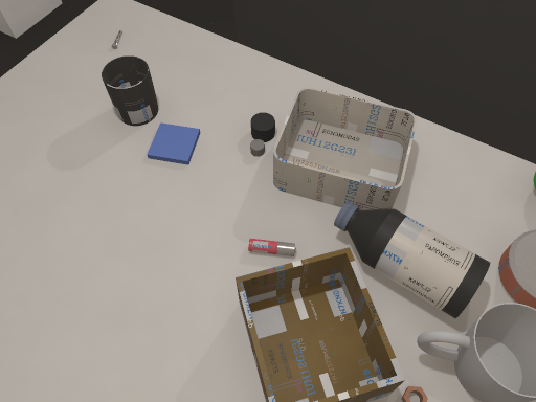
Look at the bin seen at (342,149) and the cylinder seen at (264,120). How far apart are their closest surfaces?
approx. 2.0 cm

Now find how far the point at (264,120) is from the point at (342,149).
approx. 10.4 cm

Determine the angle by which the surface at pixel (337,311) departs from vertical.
approx. 90 degrees

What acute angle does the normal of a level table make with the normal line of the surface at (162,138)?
approx. 0 degrees

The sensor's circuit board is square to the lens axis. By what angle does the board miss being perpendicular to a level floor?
approx. 58 degrees

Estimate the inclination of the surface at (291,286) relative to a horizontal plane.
approx. 89 degrees

